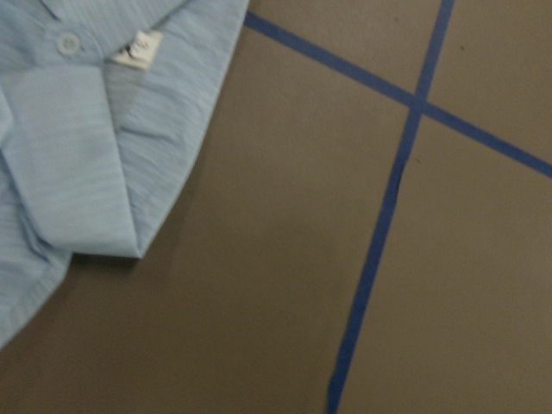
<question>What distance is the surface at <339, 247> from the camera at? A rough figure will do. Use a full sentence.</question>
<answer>Measured from the camera, the surface at <339, 247> is 24 cm away.</answer>
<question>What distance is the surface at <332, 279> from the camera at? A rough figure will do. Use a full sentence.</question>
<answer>Measured from the camera, the surface at <332, 279> is 24 cm away.</answer>
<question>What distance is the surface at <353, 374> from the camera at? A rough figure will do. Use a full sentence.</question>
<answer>Measured from the camera, the surface at <353, 374> is 24 cm away.</answer>
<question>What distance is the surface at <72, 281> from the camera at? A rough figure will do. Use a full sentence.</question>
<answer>Measured from the camera, the surface at <72, 281> is 20 cm away.</answer>
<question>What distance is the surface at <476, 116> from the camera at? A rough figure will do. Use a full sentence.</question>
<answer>Measured from the camera, the surface at <476, 116> is 29 cm away.</answer>
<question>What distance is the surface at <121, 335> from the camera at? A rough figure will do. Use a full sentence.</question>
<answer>Measured from the camera, the surface at <121, 335> is 21 cm away.</answer>
